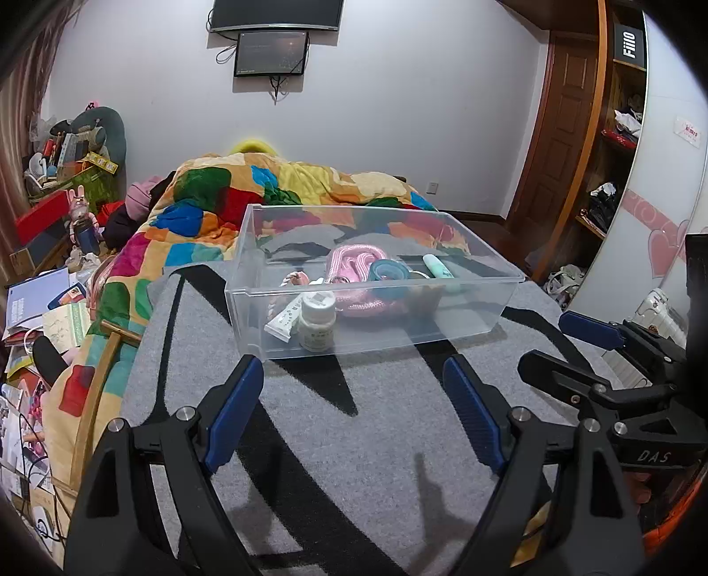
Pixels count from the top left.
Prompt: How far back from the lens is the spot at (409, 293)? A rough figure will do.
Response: 0.19 m

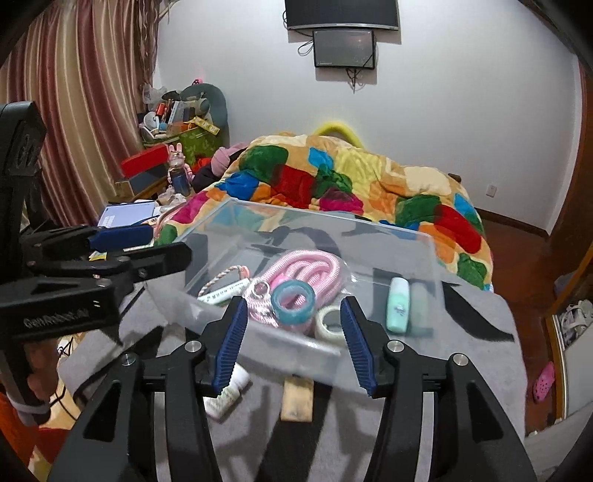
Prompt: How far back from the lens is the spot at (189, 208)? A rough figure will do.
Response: 0.62 m

